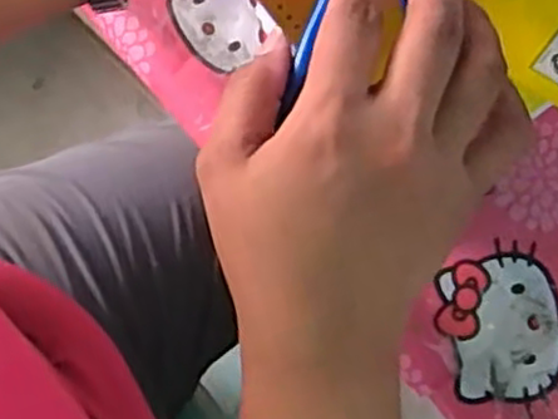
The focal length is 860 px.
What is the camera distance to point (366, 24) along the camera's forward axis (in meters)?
0.28

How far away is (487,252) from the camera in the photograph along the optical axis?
50.6cm

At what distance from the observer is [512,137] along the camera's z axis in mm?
301

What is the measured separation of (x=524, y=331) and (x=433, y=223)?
23.7 cm

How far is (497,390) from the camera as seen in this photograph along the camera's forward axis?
19.24 inches

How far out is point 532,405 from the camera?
1.602 feet

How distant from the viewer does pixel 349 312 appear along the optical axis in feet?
0.94

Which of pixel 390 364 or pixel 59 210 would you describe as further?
pixel 59 210

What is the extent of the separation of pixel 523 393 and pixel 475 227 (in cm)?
9.6

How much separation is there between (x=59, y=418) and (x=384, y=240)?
0.398ft

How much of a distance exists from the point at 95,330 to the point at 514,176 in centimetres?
26.3

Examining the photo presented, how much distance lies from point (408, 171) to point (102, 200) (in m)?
0.30

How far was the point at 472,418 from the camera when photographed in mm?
482

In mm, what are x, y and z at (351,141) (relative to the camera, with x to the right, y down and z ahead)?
(23, -22, 269)

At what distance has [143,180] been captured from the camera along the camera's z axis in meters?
0.54

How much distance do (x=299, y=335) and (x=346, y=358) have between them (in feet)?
0.06

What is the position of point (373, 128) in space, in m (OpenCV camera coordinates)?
(0.030, -0.026, 0.271)

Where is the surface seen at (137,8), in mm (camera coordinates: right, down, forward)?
(-89, -126, 527)

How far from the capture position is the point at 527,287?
0.50 meters

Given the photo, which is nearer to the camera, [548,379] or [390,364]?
[390,364]

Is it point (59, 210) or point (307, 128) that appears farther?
point (59, 210)
